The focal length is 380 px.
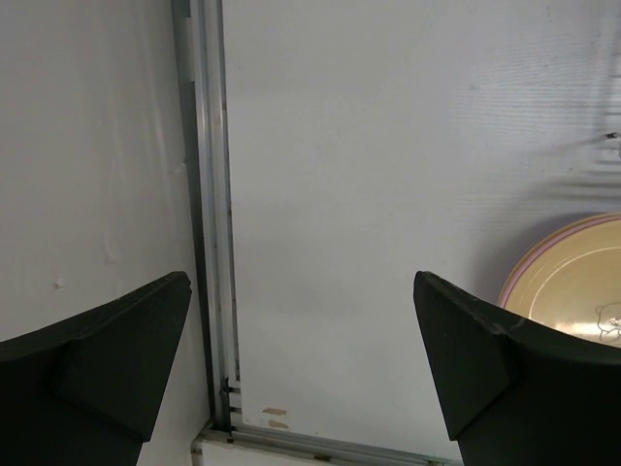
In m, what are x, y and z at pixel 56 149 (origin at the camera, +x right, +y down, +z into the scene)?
(-0.206, -0.072, 0.301)

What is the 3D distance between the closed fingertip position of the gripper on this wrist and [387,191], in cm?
25.9

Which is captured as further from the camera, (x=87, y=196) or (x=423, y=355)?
(x=423, y=355)

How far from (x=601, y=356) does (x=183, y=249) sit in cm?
47.1

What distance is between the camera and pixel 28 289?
28.1 cm

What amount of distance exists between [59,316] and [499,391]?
0.338 metres

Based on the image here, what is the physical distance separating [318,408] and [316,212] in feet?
0.780

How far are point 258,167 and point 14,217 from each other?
0.729 ft

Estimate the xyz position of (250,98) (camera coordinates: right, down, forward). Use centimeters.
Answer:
(-6.6, -14.9, 40.3)

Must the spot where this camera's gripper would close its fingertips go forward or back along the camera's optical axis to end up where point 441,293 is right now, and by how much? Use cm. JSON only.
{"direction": "back", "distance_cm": 3.4}

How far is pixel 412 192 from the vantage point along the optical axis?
14.98 inches

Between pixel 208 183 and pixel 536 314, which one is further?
pixel 208 183

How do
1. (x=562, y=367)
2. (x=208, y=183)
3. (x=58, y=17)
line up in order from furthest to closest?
(x=208, y=183) → (x=58, y=17) → (x=562, y=367)

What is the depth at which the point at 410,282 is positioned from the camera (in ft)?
1.309

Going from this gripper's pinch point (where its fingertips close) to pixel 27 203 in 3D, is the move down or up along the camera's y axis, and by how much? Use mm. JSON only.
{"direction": "up", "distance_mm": 42}

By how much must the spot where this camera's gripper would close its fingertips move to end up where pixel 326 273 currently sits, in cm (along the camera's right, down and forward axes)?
(2.0, 2.2, 27.1)

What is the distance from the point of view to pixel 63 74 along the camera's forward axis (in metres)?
0.305

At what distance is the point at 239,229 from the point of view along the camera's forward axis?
0.436 metres

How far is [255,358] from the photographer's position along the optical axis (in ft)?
1.526

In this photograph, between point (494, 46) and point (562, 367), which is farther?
point (494, 46)

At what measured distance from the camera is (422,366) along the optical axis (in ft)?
1.357

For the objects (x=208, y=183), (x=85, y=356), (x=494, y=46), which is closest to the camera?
(x=85, y=356)

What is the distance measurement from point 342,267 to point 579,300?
227 mm

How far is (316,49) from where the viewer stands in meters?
0.376

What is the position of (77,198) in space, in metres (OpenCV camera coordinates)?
(-0.202, -0.034, 0.322)

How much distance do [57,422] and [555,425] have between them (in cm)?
9.2

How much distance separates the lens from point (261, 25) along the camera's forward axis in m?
0.385
